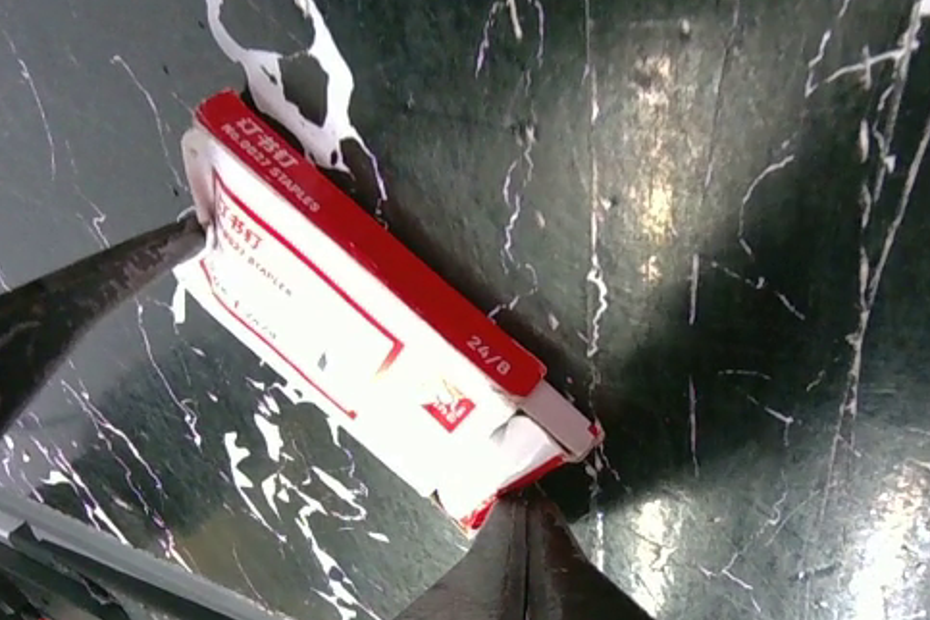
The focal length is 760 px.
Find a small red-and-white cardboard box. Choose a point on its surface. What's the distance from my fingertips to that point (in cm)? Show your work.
Where the fingertips would meet: pixel (530, 516), depth ≈ 14.9 cm
Small red-and-white cardboard box: pixel (310, 284), depth ≈ 12.6 cm
Forward = object depth − fingertip depth = 12.6 − 14.9 = -2.3 cm
Right of the fingertips ≈ -3.7 cm
Down from the fingertips ≈ -4.2 cm
Distance = √(forward² + right² + down²) = √((-2.3)² + (-3.7)² + (-4.2)²) = 6.1 cm
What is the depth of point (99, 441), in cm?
23.4
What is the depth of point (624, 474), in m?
0.134
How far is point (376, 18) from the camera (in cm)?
10.2
